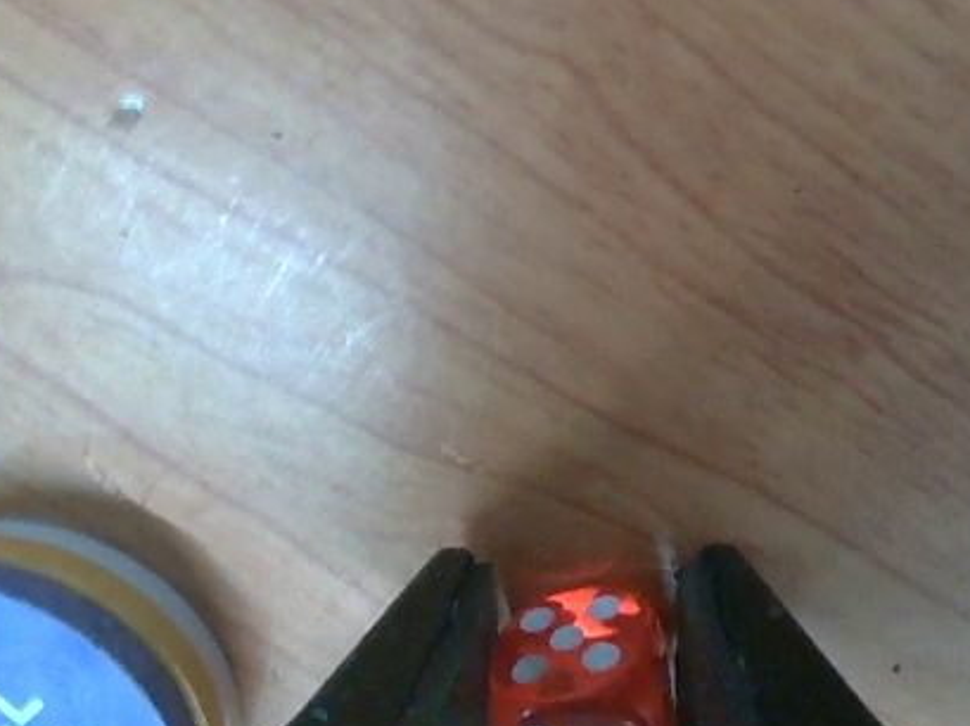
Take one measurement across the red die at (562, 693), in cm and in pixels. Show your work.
True size ≈ 1.6 cm
Edges: (492, 696), (670, 690)
Apparent size = √((670 − 492)² + (696 − 690)²) = 178 px
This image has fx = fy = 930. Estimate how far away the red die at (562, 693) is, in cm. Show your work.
Distance = focal length × true size / apparent size = 930 × 1.6 / 178 = 8.4 cm
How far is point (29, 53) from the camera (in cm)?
8.5
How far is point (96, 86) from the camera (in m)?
0.09
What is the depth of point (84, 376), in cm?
9.5
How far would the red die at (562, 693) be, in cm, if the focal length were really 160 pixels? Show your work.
Distance = focal length × true size / apparent size = 160 × 1.6 / 178 = 1.4 cm
